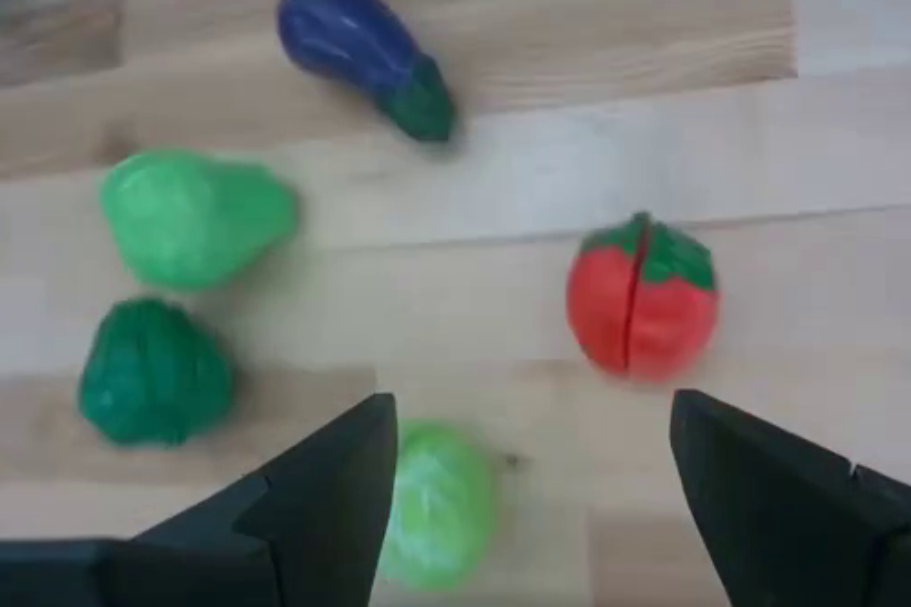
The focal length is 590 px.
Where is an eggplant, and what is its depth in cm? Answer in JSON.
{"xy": [361, 53], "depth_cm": 19.2}
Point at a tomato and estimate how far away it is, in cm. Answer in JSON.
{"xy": [640, 298], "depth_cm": 15.4}
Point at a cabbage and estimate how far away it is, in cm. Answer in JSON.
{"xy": [440, 502], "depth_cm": 16.7}
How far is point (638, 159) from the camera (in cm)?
19.7
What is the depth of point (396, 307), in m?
0.215
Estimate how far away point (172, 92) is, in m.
0.245
